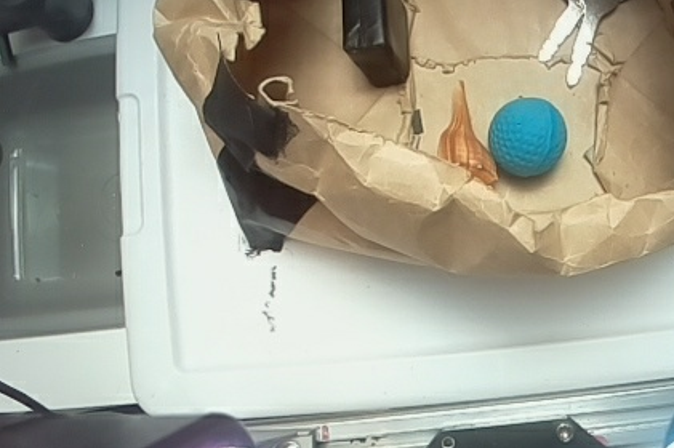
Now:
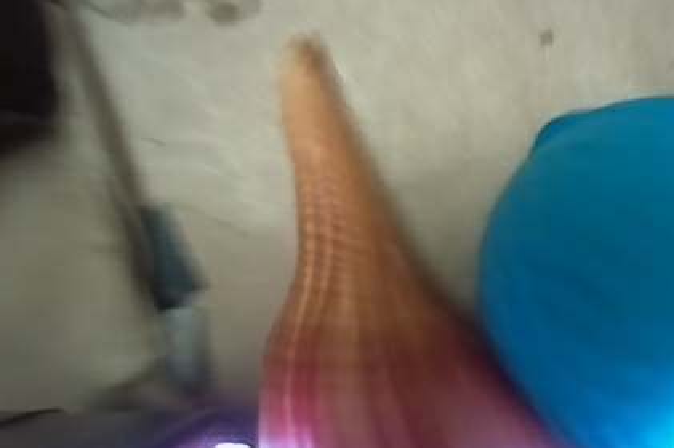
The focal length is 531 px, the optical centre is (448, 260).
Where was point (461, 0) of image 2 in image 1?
[496, 82]
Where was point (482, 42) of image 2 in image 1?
[498, 92]
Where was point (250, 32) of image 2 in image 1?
[445, 76]
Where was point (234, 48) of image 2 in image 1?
[441, 78]
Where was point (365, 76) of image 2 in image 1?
[469, 93]
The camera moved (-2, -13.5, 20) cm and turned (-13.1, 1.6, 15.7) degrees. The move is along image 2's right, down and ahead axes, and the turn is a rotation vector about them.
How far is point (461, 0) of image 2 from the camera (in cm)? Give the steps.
Same point in image 1: (496, 82)
Lens distortion: small
With the camera's turn undone = (496, 82) rotated by (13.1, -1.6, -15.7) degrees = (412, -71)
Shift in y = -71 - 0 = -71 px
Pixels from centre = -71 - 260 = -331 px
Depth = (focal length * move down - pixels from centre * move ahead) / shift = (531 * (-13.5) - (-331) * 20) / (-71) = (-7168.5 - (-6620)) / (-71) = -548.5 / (-71) = 7.7 cm
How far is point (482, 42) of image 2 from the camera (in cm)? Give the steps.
Same point in image 1: (498, 92)
Lens distortion: small
With the camera's turn undone = (498, 92) rotated by (13.1, -1.6, -15.7) degrees = (418, -59)
Shift in y = -59 - 42 = -101 px
Pixels from centre = -59 - 260 = -319 px
Depth = (focal length * move down - pixels from centre * move ahead) / shift = (531 * (-13.5) - (-319) * 20) / (-101) = (-7168.5 - (-6380)) / (-101) = -788.5 / (-101) = 7.8 cm
